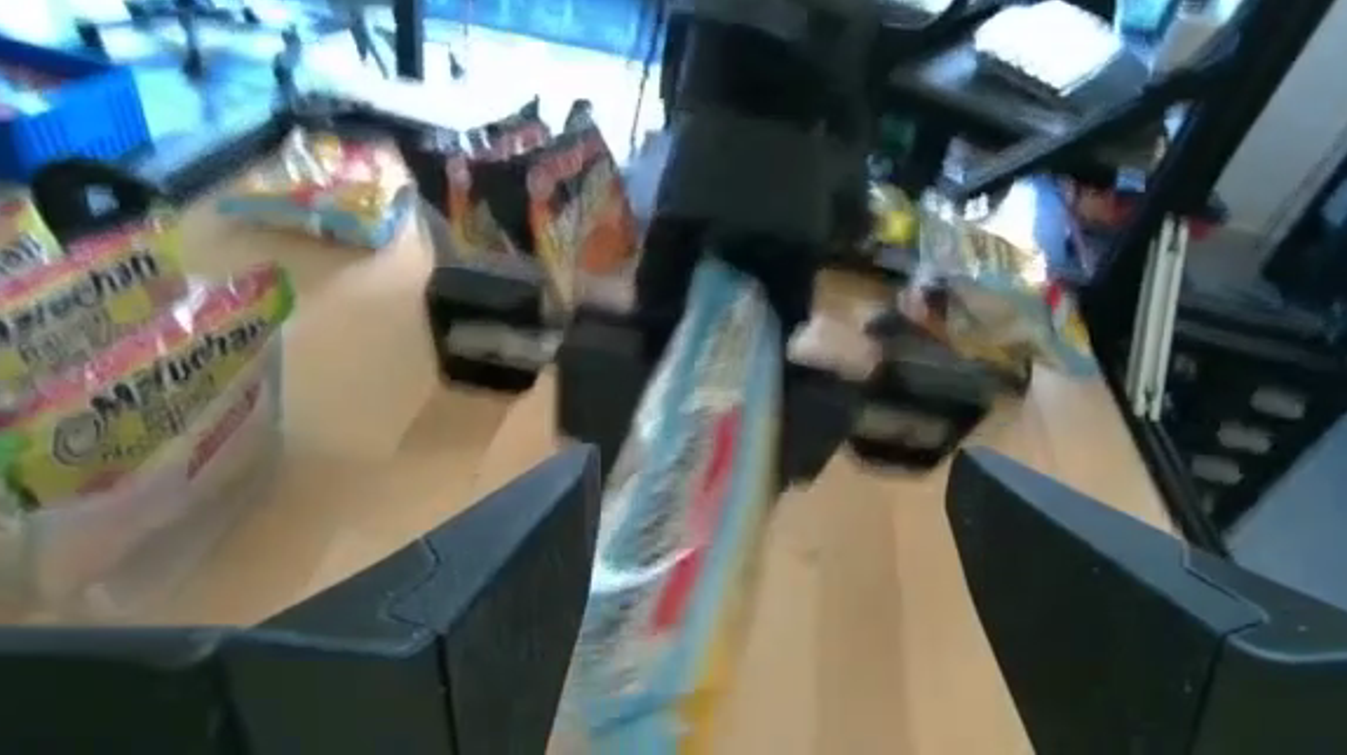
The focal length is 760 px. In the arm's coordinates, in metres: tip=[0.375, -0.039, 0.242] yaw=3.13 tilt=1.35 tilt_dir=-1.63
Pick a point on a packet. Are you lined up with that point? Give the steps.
Packet: at (684, 474)
Going straight down, the gripper lands: below the picture
Error right in the picture ≈ -0.004 m
Error up in the picture ≈ 0.054 m
Picture right, in the arm's axes = (cos(yaw), sin(yaw)) = (cos(3.13), sin(3.13)) = (-1.000, 0.012)
Picture up, in the arm's axes = (-sin(yaw), cos(yaw)) = (-0.012, -1.000)
Move = error right × picture right + error up × picture up = -0.004 × (-1.000, 0.012) + 0.054 × (-0.012, -1.000) = (0.003, -0.054) m
Target = tip + move = (0.375, -0.039) + (0.003, -0.054) = (0.378, -0.093) m
Length of the move = √(0.003² + (-0.054)²) = 0.054 m
Lined up (within 0.02 m)? 0.054 ≥ 0.02, so no
